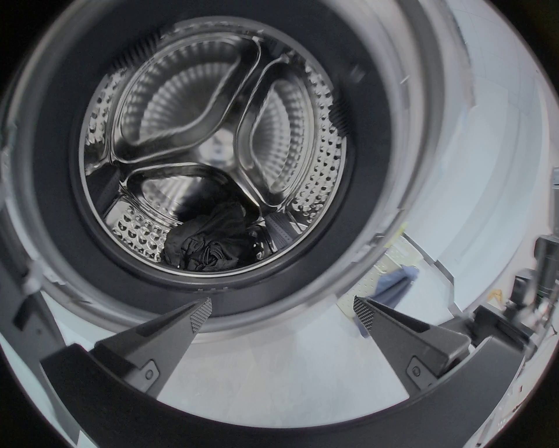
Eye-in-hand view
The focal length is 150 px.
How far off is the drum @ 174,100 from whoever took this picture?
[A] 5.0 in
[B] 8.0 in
B
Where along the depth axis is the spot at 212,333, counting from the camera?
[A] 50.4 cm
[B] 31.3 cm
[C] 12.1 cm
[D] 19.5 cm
D
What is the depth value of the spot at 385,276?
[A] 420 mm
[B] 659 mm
A
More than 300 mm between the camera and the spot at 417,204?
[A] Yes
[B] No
B
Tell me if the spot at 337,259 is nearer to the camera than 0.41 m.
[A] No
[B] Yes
B
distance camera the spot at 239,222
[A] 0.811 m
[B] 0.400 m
B
